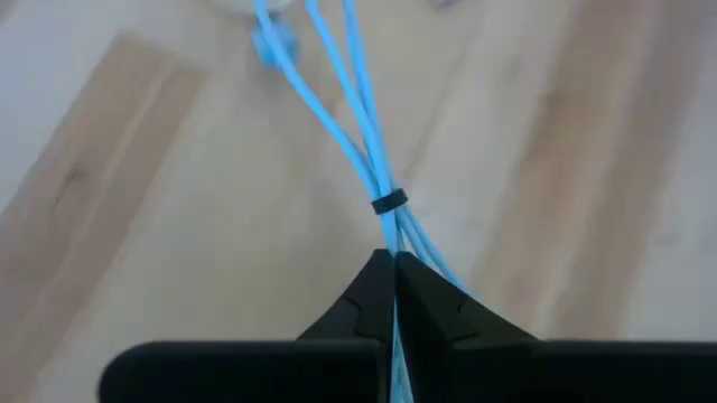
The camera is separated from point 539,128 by 180 mm.
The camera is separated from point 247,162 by 150 mm.
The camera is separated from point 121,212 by 138 mm.
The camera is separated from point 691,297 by 188 mm.
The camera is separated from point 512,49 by 182 mm.
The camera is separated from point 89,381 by 130 mm.
